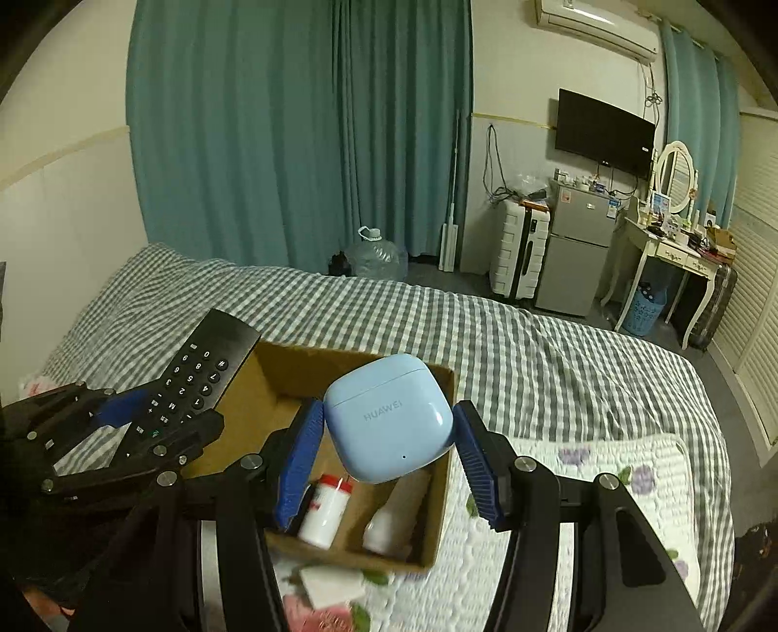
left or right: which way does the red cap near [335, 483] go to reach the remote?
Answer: Left.
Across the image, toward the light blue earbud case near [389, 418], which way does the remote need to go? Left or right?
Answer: Right.
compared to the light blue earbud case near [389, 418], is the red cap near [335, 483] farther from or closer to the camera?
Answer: Farther.
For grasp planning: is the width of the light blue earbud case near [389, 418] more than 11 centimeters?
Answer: No.
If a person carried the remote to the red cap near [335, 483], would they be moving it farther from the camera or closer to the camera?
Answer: Farther.
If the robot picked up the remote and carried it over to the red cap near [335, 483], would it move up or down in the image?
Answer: Down.
